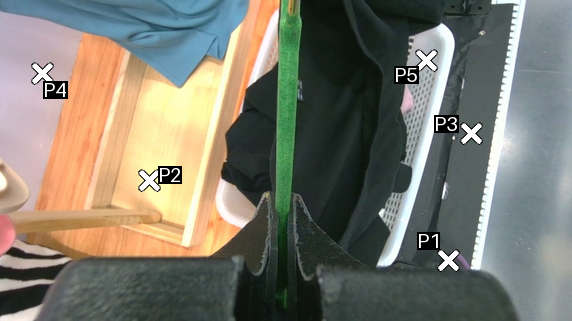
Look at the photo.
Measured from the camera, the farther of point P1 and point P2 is point P2.
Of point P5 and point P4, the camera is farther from point P4.
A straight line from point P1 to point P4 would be 85 centimetres long.
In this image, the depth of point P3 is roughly 47 centimetres.
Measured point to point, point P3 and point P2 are 58 centimetres apart.
